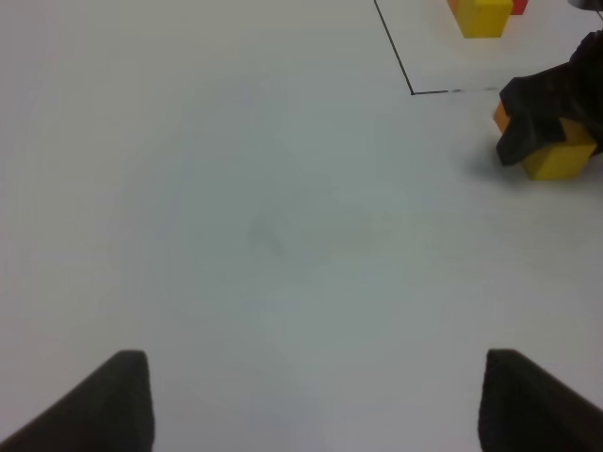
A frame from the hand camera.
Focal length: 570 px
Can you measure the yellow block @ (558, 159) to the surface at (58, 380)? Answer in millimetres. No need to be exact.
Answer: 401
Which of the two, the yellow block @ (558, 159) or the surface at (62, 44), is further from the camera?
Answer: surface at (62, 44)
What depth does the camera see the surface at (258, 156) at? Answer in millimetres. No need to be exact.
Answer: 487
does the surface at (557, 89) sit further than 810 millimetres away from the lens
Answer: No
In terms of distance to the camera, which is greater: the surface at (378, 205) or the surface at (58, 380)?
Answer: surface at (378, 205)
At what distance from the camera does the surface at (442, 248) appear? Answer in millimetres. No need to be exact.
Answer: 437
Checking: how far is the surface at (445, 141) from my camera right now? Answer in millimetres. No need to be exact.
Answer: 507
